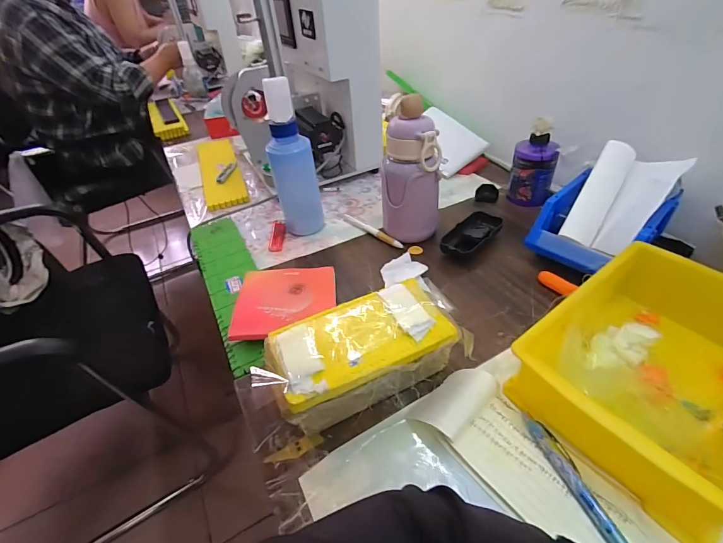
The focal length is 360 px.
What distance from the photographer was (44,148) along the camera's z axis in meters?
1.180

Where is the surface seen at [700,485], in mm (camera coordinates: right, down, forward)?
(215, 136, 229)

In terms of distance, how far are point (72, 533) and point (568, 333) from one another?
46.52 inches

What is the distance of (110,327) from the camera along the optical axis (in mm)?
826

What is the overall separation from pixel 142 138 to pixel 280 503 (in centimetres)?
141.6

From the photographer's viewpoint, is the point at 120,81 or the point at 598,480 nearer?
the point at 598,480

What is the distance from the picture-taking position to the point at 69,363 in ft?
2.179

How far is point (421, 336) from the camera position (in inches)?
12.34

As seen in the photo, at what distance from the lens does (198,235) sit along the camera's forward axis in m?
0.607

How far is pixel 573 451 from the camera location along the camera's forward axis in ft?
1.000

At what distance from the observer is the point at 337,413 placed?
341mm

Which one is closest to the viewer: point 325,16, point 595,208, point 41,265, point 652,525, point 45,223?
point 652,525

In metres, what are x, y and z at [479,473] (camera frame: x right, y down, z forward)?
(0.099, 0.169, 0.302)

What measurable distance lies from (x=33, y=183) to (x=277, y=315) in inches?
50.11

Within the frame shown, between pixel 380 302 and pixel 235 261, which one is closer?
pixel 380 302

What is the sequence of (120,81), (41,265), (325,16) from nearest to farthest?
1. (325,16)
2. (41,265)
3. (120,81)

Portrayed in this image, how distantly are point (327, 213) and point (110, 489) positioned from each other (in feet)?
3.018

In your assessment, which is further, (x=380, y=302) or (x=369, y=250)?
(x=369, y=250)

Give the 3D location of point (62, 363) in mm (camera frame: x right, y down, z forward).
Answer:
(-545, 167, 656)

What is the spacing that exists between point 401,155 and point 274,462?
1.280 ft

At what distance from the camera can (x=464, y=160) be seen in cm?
71.3

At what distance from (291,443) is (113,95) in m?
1.277

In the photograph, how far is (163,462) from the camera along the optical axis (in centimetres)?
96.8
